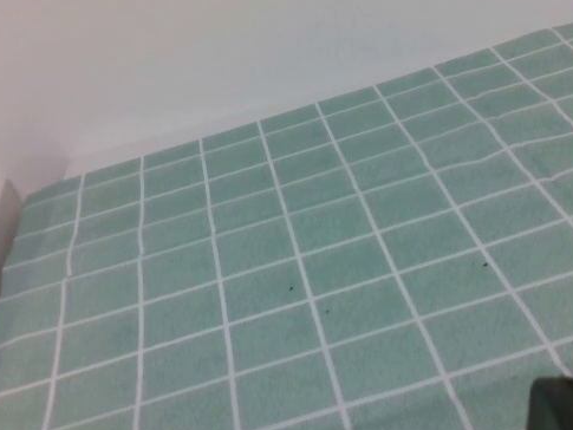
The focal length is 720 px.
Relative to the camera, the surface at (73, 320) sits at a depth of 39.8 centimeters.
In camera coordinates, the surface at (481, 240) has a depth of 38.0 centimeters.
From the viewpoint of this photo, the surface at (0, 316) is 41.8 centimeters away.
